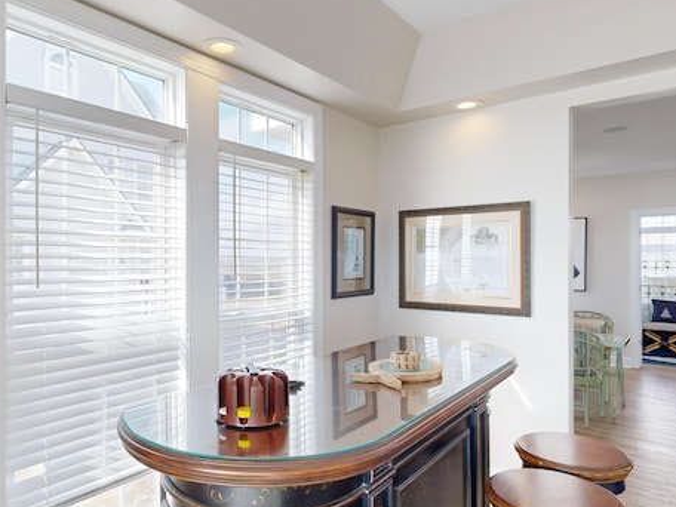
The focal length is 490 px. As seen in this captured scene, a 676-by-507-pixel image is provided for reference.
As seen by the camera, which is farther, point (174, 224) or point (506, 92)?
point (506, 92)

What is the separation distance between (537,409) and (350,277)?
149cm

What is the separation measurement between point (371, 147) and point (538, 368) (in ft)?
6.46

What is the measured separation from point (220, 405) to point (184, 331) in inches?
43.4

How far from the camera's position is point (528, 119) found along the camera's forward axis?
10.6 ft

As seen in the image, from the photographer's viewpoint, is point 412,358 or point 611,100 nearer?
point 412,358

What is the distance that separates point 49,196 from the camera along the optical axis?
186 cm

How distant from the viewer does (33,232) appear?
5.92 ft

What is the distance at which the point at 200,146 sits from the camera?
7.99ft

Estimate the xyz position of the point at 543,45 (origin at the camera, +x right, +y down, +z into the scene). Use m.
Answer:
(1.14, -1.16, 2.78)

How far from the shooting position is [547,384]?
310 cm

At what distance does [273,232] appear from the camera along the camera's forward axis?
9.73 feet

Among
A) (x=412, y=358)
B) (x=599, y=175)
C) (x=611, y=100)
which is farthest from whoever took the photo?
(x=599, y=175)

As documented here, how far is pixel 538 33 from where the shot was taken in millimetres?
2764

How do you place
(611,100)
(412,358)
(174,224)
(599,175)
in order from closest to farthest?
(412,358), (174,224), (611,100), (599,175)

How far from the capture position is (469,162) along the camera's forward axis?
3465 mm

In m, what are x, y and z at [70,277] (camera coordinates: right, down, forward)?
(-1.09, 0.10, 1.94)

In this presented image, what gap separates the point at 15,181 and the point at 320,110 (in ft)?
6.39

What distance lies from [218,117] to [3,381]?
155cm

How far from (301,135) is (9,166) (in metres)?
1.82

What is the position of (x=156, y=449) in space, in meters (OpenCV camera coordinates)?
(-0.44, 0.48, 1.16)

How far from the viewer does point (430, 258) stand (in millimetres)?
3630

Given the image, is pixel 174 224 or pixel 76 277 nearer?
pixel 76 277
